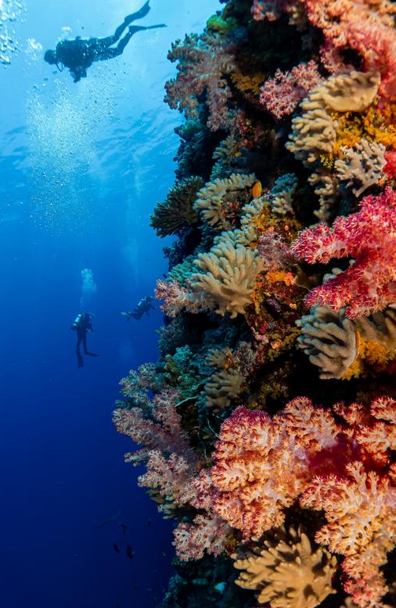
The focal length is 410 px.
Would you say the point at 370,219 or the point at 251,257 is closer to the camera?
the point at 370,219

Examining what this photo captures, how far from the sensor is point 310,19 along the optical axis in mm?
3563

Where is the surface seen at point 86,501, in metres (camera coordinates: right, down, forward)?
(-9.31, 16.48, 32.96)

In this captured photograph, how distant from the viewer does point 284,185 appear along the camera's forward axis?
4.59m

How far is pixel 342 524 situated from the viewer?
97.4 inches

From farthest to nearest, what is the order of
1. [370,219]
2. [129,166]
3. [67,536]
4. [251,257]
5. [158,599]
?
[129,166] → [67,536] → [158,599] → [251,257] → [370,219]

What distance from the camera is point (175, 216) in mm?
6496

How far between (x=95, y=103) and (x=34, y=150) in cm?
841

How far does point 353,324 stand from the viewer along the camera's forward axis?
111 inches

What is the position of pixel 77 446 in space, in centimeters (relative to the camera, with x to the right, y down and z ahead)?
(-1236, 1472, 4093)

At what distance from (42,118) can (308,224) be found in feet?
124

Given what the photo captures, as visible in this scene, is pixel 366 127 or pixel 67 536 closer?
pixel 366 127

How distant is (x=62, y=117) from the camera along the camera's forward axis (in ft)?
123

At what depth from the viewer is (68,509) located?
32.5m

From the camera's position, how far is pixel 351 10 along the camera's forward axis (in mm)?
3423

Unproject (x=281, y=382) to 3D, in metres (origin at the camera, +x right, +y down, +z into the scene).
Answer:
(0.77, 0.73, 3.79)

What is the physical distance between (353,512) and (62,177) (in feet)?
181

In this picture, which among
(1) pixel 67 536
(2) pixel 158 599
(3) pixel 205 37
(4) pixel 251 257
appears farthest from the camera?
(1) pixel 67 536

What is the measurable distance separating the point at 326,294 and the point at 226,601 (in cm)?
583

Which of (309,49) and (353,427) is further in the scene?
(309,49)

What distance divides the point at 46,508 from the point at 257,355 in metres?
36.3

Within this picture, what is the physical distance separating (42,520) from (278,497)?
119ft

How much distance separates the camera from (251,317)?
412 cm
